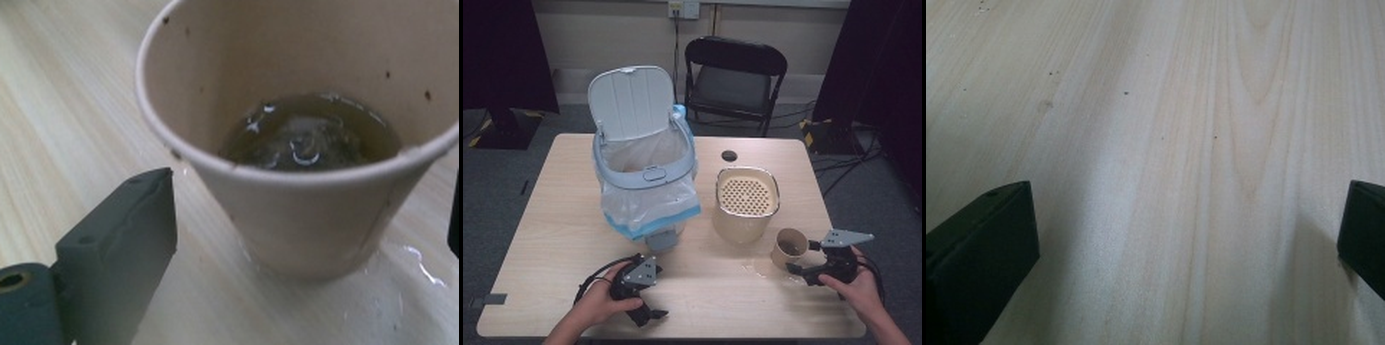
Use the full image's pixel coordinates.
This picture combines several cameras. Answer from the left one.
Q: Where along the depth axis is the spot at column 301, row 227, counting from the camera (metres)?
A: 0.078 m.
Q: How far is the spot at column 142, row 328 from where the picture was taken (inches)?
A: 5.1 in.
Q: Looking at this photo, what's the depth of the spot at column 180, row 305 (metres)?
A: 0.133 m.
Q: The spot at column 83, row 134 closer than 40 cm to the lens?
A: Yes.
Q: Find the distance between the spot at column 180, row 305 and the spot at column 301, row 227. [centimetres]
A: 7.2 cm.
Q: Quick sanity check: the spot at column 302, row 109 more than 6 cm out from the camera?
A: Yes.
